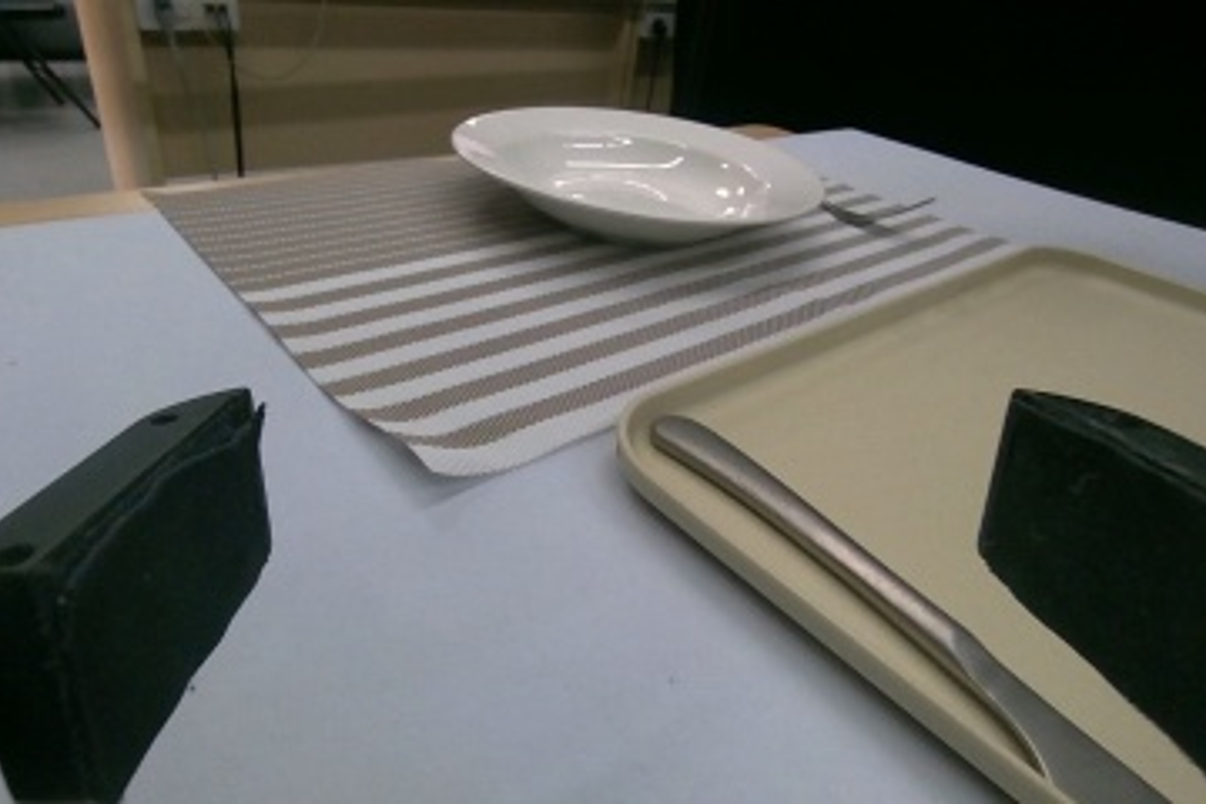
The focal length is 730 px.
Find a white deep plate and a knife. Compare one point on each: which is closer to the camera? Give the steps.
White deep plate: pixel (641, 175), depth ≈ 47.6 cm
Knife: pixel (1077, 762), depth ≈ 15.3 cm
Comparison: 15.3 < 47.6
Answer: knife
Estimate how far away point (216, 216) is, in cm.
37.3
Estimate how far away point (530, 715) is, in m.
0.16
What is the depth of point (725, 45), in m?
1.53
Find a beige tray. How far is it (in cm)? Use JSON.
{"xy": [862, 410], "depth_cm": 27.2}
